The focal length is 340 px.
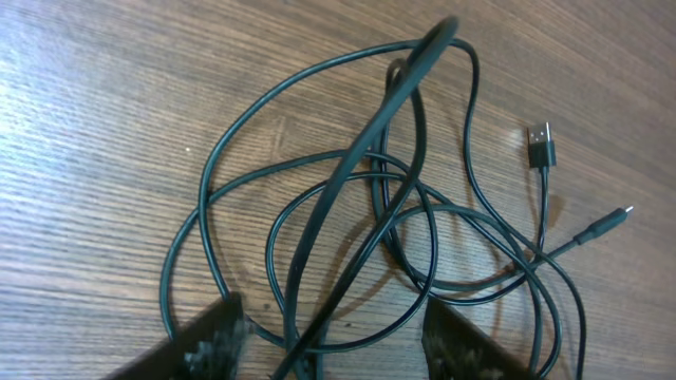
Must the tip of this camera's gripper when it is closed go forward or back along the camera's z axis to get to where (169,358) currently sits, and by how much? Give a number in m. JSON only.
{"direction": "back", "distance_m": 0.037}

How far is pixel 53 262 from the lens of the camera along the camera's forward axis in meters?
0.131

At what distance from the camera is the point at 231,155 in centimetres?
15.7

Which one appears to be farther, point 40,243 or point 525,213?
point 525,213

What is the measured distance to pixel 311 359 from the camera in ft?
0.549

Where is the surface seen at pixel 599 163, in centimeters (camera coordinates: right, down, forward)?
(19.6, -2.1, 25.5)

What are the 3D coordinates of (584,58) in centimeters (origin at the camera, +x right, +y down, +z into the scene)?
(18.3, -9.9, 25.2)

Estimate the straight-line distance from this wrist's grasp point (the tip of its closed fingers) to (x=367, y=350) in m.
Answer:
0.099

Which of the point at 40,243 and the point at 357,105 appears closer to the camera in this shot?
the point at 40,243

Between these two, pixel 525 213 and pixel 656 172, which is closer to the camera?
pixel 525 213

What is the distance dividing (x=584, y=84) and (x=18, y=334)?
35.2cm

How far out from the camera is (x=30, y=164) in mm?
129

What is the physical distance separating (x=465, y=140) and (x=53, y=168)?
202 mm

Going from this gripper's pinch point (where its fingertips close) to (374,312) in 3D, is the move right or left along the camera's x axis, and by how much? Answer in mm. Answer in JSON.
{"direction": "right", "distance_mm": 20}

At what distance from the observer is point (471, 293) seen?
20.6 centimetres

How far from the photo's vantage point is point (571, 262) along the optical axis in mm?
240

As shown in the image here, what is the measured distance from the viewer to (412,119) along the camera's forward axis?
0.636 ft

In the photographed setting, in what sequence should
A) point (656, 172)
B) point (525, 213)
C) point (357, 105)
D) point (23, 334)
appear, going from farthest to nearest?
point (656, 172)
point (525, 213)
point (357, 105)
point (23, 334)

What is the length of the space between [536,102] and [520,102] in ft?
0.049

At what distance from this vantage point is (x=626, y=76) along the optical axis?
270 millimetres

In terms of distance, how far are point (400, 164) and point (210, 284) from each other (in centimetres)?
10.9

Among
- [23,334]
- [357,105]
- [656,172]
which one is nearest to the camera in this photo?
[23,334]

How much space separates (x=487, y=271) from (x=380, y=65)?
139 millimetres

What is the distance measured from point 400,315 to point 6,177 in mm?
184

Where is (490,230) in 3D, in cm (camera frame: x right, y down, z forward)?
(9.4, 2.5, 21.2)

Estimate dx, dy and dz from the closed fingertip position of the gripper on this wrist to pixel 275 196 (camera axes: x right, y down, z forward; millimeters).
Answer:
(-29, -31, 69)

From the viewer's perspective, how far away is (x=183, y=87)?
0.493 ft
